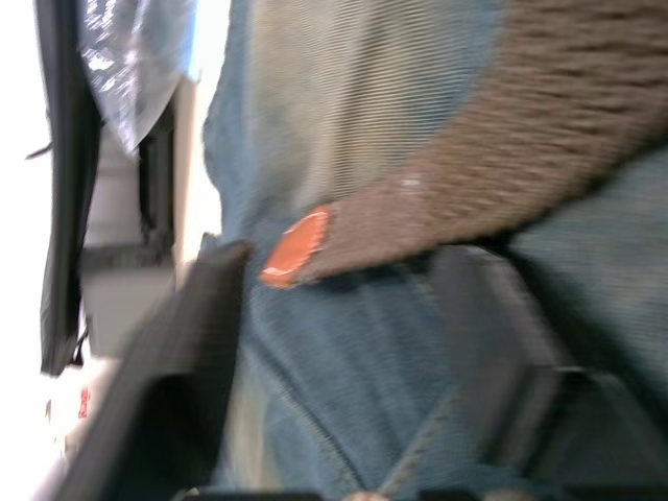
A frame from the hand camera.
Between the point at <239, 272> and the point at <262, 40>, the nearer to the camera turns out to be the point at <239, 272>.
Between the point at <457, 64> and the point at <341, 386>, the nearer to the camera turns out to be the point at <457, 64>.
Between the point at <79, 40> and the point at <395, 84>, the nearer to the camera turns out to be the point at <395, 84>.
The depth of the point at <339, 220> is 13 centimetres.
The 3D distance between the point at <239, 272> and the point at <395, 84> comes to 6 centimetres.
